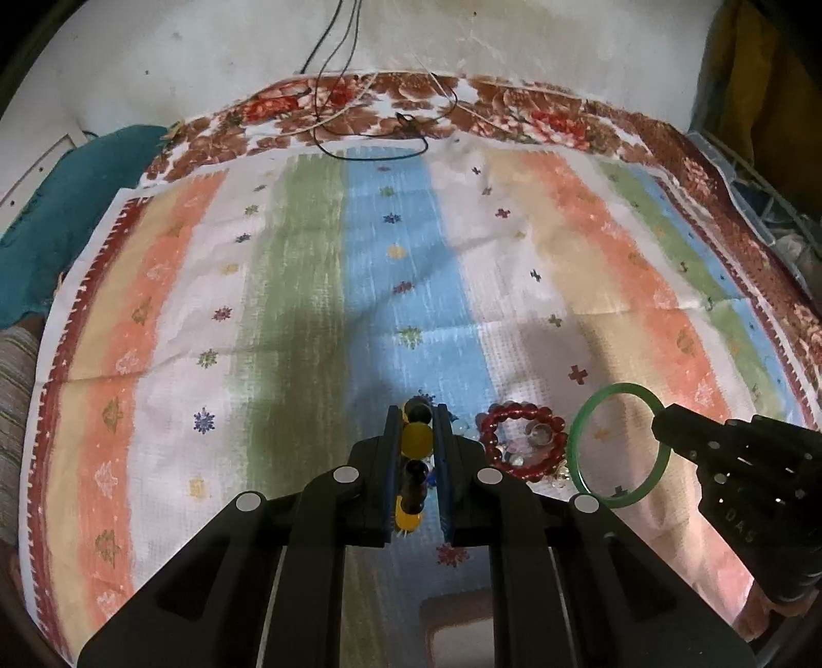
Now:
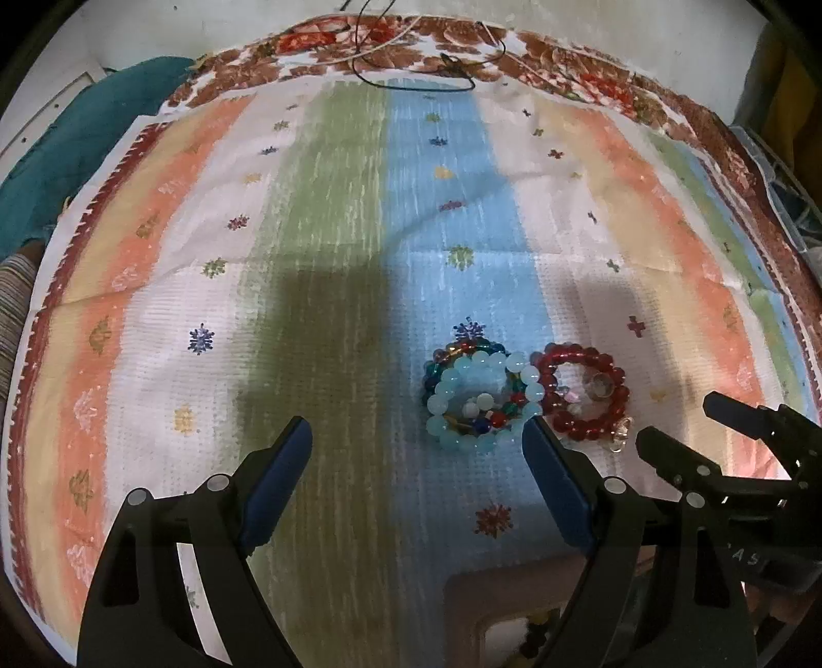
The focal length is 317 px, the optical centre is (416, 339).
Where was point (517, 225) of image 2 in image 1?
[462, 298]
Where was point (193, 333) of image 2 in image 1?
[196, 415]
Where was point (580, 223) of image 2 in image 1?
[523, 284]
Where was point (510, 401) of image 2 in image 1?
hidden
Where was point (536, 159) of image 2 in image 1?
[483, 221]
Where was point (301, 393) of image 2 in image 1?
[289, 463]
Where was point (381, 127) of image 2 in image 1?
[341, 208]
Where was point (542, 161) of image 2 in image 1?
[490, 222]
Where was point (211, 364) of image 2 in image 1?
[214, 441]
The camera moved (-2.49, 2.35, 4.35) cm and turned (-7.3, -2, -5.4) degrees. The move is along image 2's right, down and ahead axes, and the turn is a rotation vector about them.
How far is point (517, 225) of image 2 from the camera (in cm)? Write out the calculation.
Same point in image 1: (462, 298)
Lens distortion: too large to triangulate
Depth by eye ~ 24.1 cm
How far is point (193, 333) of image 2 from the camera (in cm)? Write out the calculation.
Same point in image 1: (196, 415)
Lens distortion: too large to triangulate
Depth by eye ~ 18.4 cm
